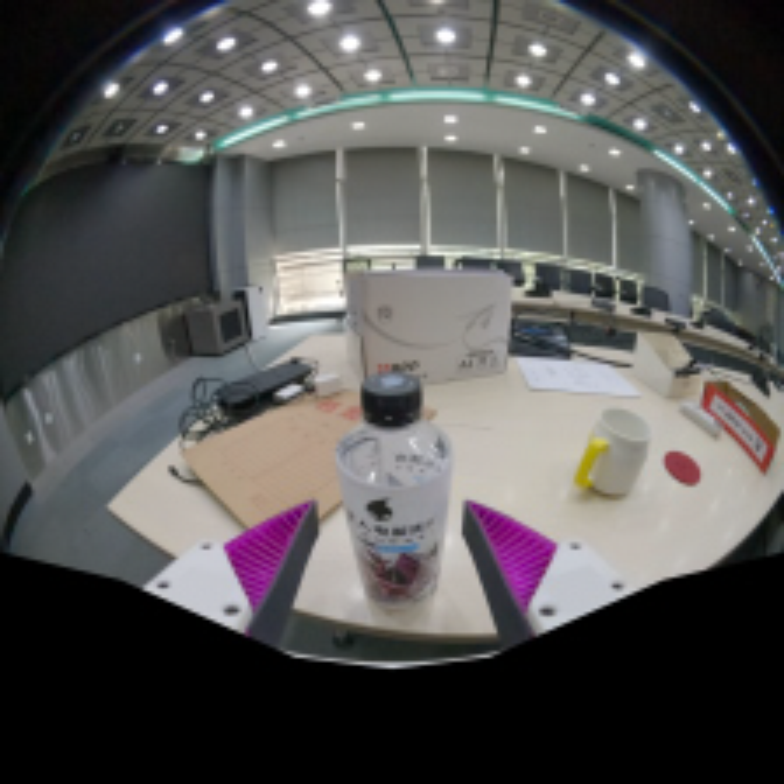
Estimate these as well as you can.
<question>xyz of the bottle relative to the camera, in mm, axes x right, y up, z backward.</question>
<answer>(2, -39, -150)</answer>
<question>Relative to the camera, where is the white mug? Axes are x right, y up, z backward; units are mm.</question>
<answer>(255, -72, -273)</answer>
